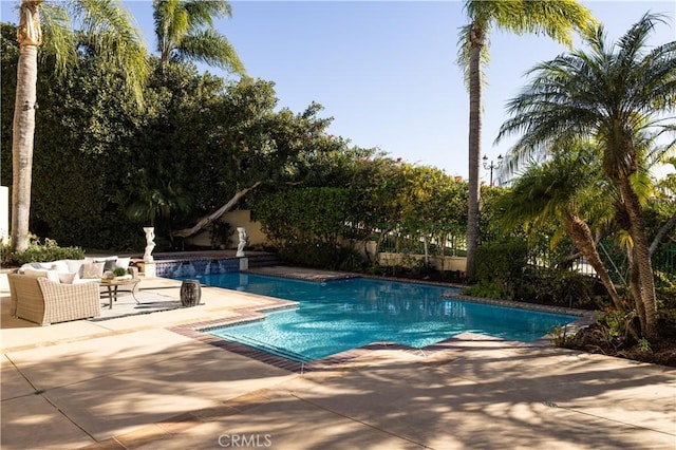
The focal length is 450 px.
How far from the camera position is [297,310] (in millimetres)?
10445

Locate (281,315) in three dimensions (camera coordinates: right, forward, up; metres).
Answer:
(-1.21, 9.73, -1.94)

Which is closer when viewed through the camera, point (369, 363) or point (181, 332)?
point (369, 363)

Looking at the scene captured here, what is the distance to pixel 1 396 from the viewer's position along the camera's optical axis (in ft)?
15.0

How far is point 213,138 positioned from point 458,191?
35.6ft

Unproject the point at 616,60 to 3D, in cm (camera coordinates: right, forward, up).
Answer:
(397, 646, 234)

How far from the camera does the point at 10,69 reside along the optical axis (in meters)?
17.8

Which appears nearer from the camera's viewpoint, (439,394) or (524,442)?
(524,442)

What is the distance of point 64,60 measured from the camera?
48.1 feet

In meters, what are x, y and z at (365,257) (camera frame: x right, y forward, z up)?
(1.09, 17.56, -1.25)

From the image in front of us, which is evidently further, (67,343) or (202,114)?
(202,114)

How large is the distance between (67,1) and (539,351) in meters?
14.5

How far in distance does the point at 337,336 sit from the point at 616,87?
599cm

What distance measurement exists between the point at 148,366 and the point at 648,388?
584 centimetres

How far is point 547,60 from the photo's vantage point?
7.27 metres

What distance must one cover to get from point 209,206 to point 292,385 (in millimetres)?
17727

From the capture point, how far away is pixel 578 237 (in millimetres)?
7207

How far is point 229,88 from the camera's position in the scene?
767 inches

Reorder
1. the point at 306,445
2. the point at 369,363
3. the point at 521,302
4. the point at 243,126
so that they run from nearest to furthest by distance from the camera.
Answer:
the point at 306,445
the point at 369,363
the point at 521,302
the point at 243,126

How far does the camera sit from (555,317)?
1026cm

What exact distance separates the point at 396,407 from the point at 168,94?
18.5 metres

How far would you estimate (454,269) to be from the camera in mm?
15156

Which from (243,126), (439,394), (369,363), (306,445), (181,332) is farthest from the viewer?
(243,126)
